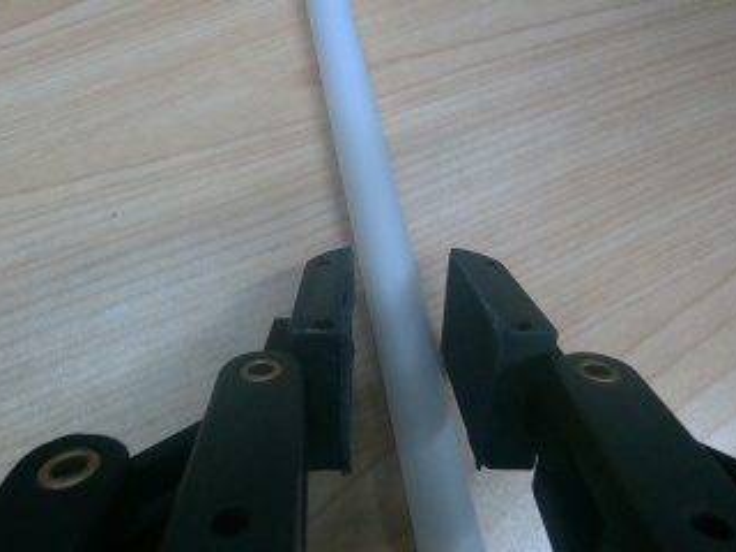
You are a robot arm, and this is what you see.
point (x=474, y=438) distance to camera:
8.3 centimeters
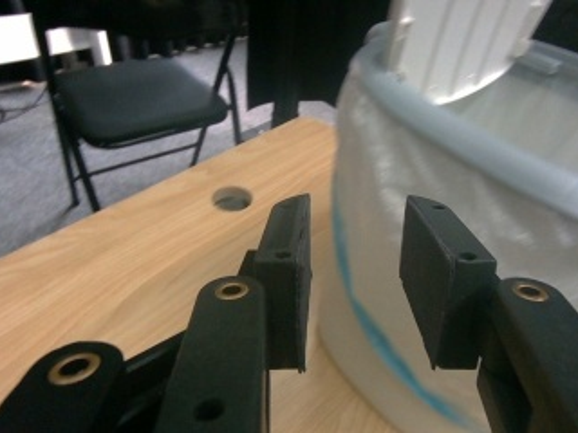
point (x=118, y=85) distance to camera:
104.0 centimeters
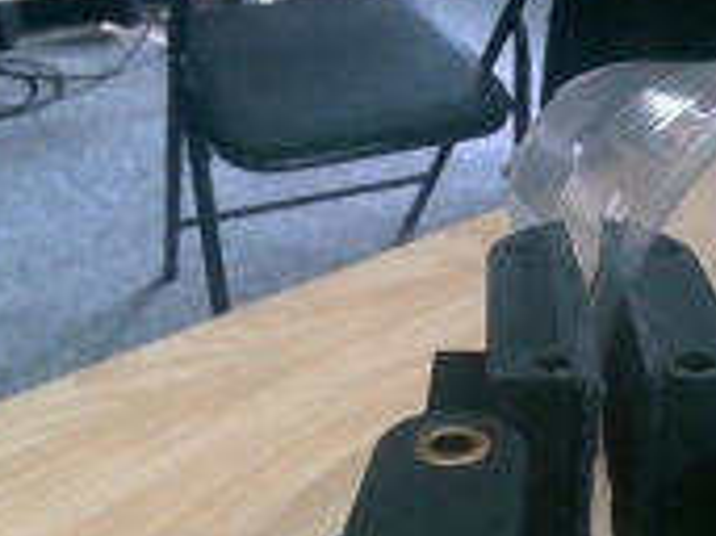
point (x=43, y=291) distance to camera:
147.0 centimeters
